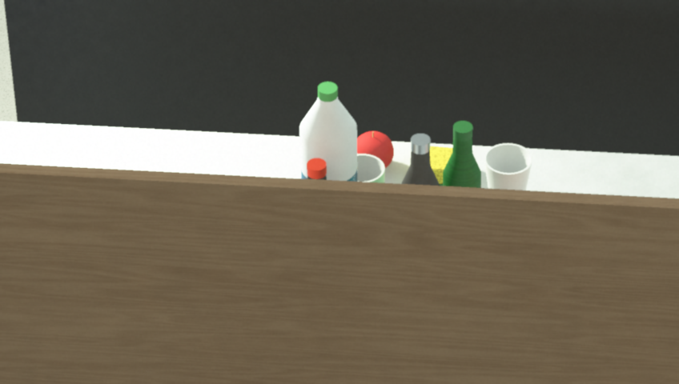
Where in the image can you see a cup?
(508, 166)

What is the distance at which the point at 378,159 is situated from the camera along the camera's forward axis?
458.4cm

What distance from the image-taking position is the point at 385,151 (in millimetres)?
4674

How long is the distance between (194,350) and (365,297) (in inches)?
10.46

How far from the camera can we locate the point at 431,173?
4.441m

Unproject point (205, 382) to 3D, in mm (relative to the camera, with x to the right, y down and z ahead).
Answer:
(-187, 266, 4004)

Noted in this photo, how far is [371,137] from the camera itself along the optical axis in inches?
184.29

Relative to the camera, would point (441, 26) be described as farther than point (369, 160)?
Yes

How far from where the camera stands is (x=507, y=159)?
182.64 inches

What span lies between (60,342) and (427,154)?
730 millimetres

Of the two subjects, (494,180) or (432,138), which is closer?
(494,180)

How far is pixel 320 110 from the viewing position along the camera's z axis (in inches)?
172.78

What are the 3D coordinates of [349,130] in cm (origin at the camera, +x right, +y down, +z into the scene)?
(1.5, -9.5, 440.9)

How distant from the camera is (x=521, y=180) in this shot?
4.588 metres

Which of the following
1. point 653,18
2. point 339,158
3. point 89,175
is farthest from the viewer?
point 653,18

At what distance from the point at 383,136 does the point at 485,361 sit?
838mm

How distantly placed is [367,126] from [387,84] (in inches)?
4.13

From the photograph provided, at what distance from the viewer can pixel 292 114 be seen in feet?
16.844
